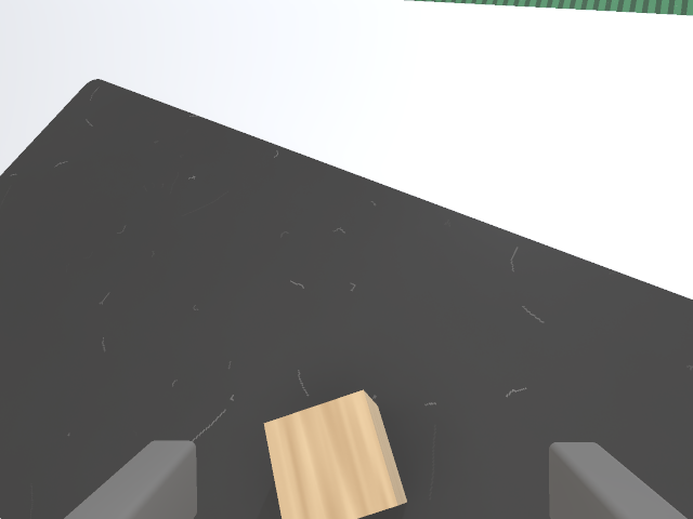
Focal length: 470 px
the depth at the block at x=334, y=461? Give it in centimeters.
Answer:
About 17 centimeters.
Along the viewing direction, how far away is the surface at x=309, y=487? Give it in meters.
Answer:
About 0.17 meters.
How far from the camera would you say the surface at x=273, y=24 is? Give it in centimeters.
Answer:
About 35 centimeters.
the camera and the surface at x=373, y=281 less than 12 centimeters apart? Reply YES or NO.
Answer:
NO.
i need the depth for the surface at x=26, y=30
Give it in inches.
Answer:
About 16 inches.
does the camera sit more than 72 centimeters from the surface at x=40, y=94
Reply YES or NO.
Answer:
NO.
